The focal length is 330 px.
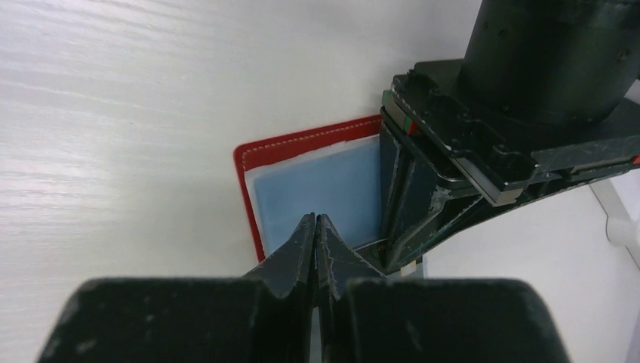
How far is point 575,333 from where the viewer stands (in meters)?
0.353

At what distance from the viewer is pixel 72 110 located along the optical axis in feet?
0.395

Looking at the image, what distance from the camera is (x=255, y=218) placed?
0.160 meters

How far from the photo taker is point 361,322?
0.031m

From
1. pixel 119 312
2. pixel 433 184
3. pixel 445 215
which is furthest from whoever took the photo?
pixel 445 215

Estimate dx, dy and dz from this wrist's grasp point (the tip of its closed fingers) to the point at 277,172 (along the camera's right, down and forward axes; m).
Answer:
(-0.018, -0.022, 0.010)

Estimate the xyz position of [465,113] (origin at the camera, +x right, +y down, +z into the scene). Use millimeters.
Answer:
(55, -26, 121)

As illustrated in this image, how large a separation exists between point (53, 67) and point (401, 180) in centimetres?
14.4

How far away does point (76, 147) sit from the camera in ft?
0.403

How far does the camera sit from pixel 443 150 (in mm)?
118

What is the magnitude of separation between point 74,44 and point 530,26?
156mm

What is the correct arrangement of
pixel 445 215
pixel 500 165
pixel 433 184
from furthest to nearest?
pixel 445 215 → pixel 433 184 → pixel 500 165

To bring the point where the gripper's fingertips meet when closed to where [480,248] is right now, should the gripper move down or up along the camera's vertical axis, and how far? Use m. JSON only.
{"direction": "down", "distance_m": 0.033}

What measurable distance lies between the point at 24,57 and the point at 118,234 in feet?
0.233

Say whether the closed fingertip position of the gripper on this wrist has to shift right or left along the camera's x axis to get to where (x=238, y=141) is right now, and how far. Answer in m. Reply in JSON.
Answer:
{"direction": "left", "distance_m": 0.035}

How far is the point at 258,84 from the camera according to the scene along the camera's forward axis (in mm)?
150

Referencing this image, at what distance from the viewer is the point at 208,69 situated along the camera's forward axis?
139mm

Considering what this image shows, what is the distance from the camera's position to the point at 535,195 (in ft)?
0.481

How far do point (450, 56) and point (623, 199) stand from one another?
0.246 m

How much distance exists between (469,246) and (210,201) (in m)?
0.189

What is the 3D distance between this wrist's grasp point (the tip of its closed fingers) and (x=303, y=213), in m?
0.019

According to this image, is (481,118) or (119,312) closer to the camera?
(119,312)

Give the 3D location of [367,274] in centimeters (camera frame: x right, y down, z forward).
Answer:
(1.2, 2.3, 8.0)

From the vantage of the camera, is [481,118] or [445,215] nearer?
[481,118]

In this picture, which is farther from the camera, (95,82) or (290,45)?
(290,45)

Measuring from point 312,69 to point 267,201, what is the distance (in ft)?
0.224

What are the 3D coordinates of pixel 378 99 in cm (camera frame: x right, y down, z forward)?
(3.3, -4.6, 18.1)
